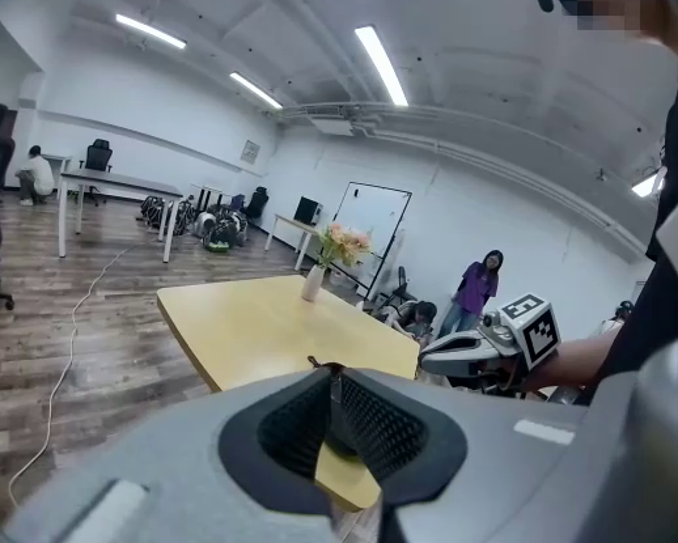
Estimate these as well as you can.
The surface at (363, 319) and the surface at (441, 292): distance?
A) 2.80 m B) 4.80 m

A

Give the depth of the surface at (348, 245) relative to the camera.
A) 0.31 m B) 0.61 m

B

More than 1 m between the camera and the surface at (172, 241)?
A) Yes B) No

A

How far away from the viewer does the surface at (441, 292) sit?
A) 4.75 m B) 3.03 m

B

